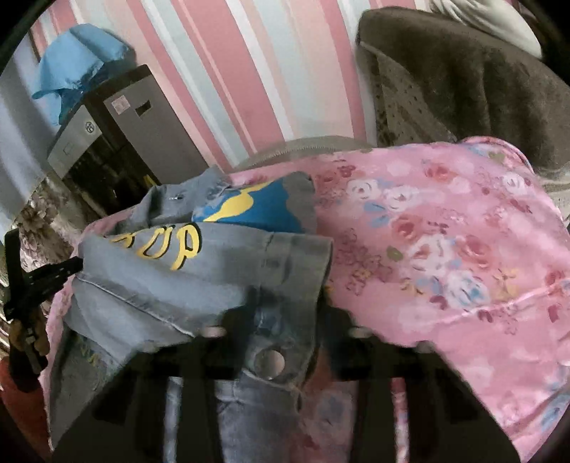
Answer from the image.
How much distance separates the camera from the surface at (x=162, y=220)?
Approx. 27.2 cm

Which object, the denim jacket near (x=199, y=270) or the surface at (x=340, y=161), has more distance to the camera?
The surface at (x=340, y=161)

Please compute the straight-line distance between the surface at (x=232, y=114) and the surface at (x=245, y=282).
Approx. 68.6 cm

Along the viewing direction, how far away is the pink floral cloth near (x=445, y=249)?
Approx. 13.6 cm

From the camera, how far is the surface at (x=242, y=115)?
Approx. 64.7 cm

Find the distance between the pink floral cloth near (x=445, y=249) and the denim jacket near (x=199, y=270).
Approx. 18.7 cm

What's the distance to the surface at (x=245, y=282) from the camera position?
Approx. 13.3 cm

